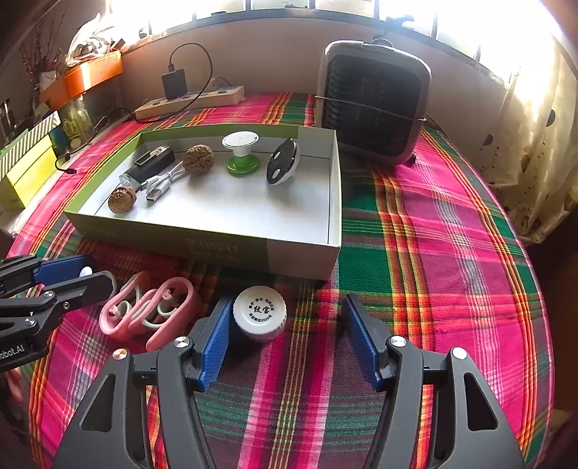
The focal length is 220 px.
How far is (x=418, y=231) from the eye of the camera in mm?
162

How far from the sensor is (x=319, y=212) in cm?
17.0

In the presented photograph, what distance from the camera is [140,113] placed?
358 millimetres

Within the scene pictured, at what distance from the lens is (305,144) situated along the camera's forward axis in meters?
0.210

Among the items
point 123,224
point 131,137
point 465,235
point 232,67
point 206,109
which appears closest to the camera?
point 123,224

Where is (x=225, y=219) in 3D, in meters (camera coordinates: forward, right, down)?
(0.166, -0.047, -0.017)

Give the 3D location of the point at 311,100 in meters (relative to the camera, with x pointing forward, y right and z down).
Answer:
(0.387, 0.050, -0.292)

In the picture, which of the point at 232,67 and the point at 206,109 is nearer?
the point at 206,109

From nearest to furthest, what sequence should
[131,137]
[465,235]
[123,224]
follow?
[123,224]
[465,235]
[131,137]

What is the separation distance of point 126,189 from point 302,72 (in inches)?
17.19

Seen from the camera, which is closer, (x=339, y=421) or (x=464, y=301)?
(x=339, y=421)

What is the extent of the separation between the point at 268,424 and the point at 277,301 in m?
0.067

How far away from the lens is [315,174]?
20.1cm

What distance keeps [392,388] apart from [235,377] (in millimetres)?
79

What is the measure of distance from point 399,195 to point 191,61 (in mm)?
544

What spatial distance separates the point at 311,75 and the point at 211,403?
1.807 feet

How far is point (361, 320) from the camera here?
90 millimetres

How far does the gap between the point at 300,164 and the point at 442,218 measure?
151 mm

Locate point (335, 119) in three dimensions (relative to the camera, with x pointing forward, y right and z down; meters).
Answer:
(0.201, 0.049, -0.127)

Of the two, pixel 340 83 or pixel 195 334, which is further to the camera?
pixel 340 83

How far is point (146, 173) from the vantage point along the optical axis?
189 millimetres

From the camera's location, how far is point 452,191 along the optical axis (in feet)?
0.679

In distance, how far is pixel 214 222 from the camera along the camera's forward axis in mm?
164
